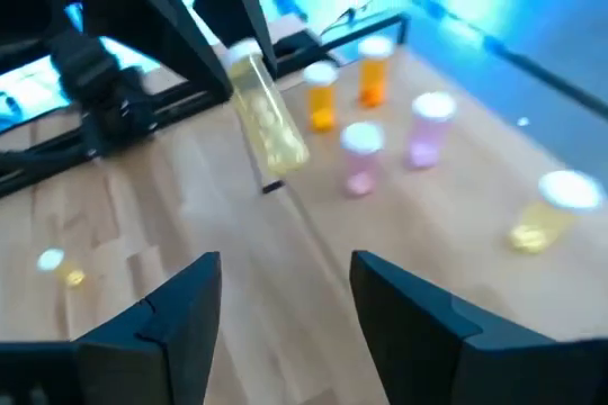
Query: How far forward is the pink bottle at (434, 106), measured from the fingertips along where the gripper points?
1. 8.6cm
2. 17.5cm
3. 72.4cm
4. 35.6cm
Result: 2
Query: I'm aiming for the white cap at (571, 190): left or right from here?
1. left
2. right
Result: 2
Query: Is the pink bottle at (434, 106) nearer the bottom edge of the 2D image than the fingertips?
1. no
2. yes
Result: 1
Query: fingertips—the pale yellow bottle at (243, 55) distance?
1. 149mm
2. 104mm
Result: 2
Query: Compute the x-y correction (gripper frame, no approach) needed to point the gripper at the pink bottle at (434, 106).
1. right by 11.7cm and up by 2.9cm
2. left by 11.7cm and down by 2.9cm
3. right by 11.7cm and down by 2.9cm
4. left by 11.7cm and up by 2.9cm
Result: 1
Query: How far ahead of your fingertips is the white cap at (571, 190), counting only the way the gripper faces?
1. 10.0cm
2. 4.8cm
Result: 1
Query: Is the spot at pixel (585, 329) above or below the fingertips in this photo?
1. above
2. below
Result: 2
